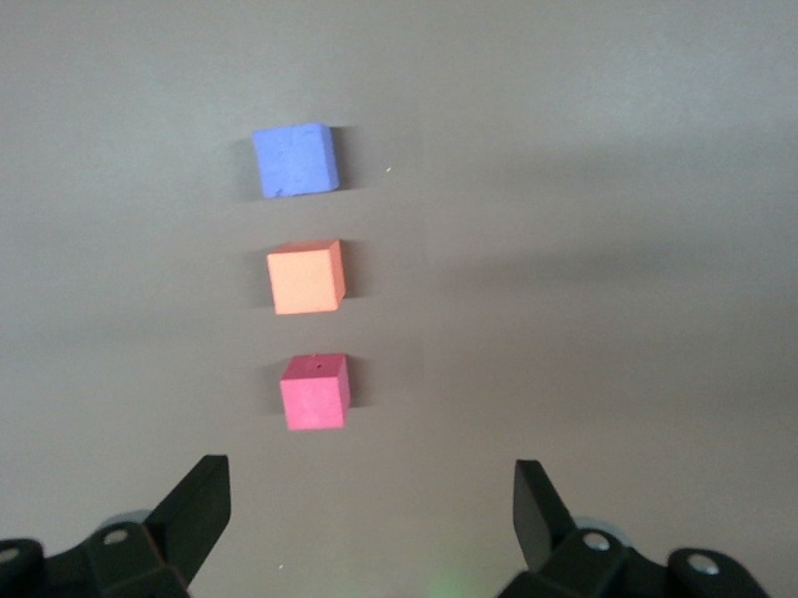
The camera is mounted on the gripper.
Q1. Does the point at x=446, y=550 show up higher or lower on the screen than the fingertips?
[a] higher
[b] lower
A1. [b]

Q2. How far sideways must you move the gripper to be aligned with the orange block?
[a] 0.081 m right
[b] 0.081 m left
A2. [b]

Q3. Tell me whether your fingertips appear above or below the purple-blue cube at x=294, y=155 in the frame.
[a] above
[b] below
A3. [b]

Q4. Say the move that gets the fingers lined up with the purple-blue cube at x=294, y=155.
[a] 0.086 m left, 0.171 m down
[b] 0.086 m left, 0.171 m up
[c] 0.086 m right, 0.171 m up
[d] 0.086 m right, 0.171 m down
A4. [b]

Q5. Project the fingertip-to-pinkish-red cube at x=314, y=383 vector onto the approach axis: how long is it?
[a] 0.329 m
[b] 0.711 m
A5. [a]

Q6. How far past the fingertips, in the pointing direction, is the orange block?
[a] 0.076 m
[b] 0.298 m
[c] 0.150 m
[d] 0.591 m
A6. [b]

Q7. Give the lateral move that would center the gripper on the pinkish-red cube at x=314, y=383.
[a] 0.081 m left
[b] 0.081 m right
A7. [a]

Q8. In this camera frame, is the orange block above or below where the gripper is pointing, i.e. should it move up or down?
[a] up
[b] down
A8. [a]

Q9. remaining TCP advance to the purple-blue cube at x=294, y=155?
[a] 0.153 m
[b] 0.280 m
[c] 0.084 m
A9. [b]

